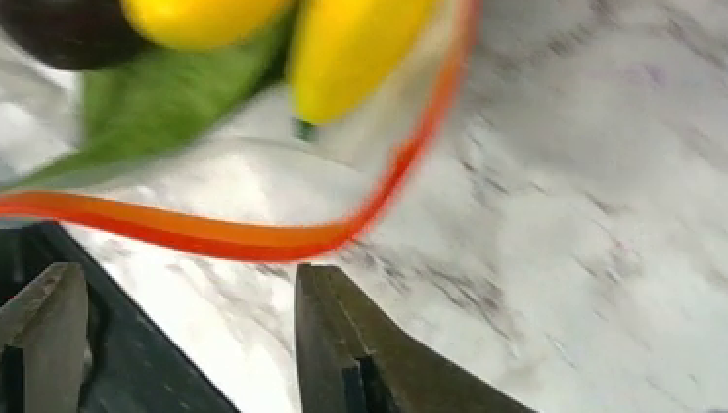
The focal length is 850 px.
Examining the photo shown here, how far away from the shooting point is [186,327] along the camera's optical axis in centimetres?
38.2

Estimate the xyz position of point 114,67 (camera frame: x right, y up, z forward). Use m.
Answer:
(-0.077, 0.043, 0.252)

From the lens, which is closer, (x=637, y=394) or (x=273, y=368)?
(x=637, y=394)

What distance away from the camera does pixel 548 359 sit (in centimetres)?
25.9

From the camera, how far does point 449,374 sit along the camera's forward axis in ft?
0.32

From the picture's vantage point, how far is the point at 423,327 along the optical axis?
28.9 cm

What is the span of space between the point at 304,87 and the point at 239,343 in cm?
16.5

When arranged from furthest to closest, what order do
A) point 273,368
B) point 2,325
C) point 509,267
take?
point 273,368 > point 509,267 > point 2,325

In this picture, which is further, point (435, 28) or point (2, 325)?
point (435, 28)

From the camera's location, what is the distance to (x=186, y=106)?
0.24m

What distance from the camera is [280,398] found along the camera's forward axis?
34.2 cm

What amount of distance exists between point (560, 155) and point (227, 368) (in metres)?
0.18

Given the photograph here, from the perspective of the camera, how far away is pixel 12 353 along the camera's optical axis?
0.316 feet

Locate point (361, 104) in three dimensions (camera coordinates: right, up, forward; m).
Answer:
(-0.002, 0.027, 0.229)

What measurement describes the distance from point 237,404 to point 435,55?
197 millimetres

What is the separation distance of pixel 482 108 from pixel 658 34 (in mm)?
56

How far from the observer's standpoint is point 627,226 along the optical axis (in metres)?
0.24

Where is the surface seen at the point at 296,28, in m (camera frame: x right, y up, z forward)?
(-0.019, 0.047, 0.224)

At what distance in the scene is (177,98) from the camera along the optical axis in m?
0.24

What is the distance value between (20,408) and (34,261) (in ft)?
1.29

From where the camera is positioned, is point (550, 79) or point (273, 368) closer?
point (550, 79)

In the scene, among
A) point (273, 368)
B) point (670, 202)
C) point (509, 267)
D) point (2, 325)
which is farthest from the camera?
point (273, 368)

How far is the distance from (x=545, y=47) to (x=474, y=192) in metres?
0.05
